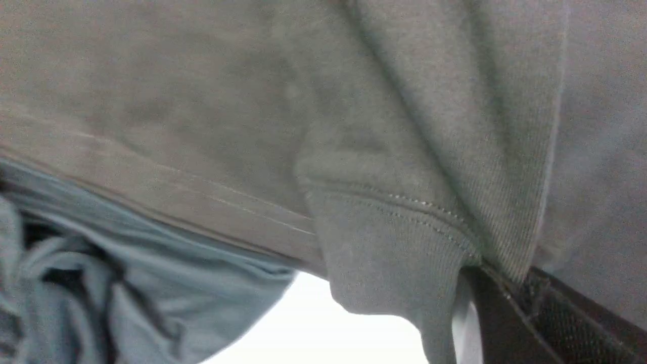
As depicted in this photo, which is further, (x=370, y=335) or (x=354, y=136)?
(x=370, y=335)

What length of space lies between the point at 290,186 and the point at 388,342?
89mm

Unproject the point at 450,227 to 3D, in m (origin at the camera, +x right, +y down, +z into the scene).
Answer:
(0.037, 0.012, 0.135)

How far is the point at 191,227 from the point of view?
211mm

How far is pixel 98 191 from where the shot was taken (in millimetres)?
217

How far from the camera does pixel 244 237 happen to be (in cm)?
21.1

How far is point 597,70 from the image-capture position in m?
0.162

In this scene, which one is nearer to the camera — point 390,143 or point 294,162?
point 390,143

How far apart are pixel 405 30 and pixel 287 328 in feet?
0.509

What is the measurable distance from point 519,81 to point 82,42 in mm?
184

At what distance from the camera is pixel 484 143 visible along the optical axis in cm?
13.2

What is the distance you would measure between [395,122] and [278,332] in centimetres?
13.3

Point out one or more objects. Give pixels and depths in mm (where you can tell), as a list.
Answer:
- shirt (394, 237)
- desktop (313, 328): 228 mm

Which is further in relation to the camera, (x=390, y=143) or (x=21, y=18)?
(x=21, y=18)

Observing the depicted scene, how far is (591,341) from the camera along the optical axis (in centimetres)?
8.5

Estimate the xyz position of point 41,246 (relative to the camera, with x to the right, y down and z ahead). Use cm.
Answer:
(-13.2, 2.7, 21.3)

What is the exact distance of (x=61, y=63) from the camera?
212mm

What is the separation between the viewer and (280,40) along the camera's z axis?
0.607 feet
